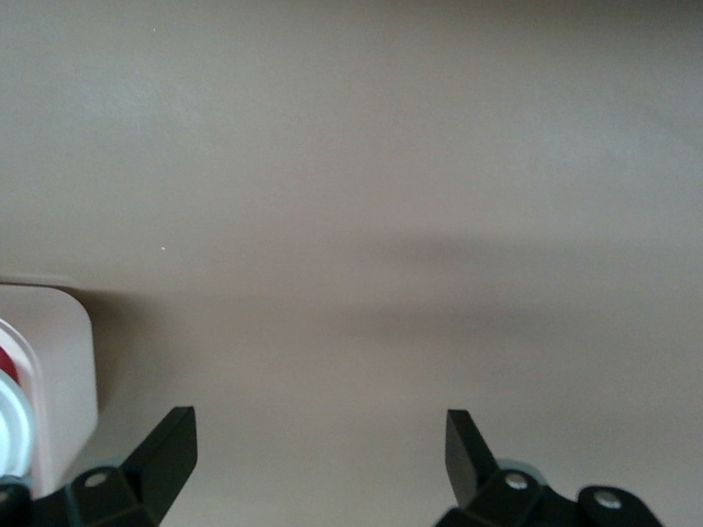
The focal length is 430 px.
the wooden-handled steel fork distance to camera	Not in frame
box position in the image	(60,374)
